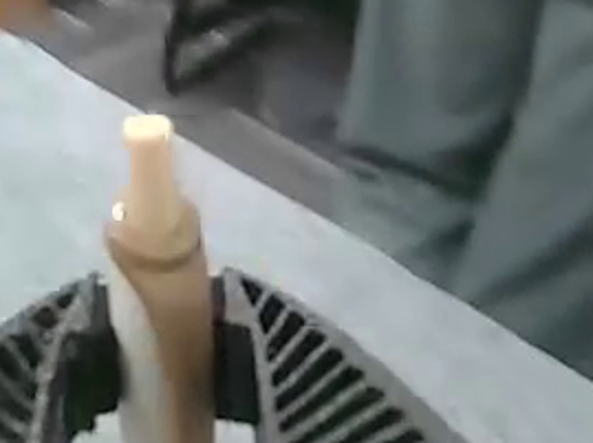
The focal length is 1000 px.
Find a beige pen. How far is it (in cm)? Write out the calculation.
Position in the image: (159, 292)
Opposite edges: (122, 401), (210, 393)
Size in the image = √((210 − 122)² + (401 − 393)²) = 88 px
Physical size ≈ 1.1 cm
Depth = focal length × physical size / size in the image = 1000 × 1.1 / 88 = 12.5 cm
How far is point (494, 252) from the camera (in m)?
0.773
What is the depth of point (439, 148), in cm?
80.6
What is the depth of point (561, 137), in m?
0.707
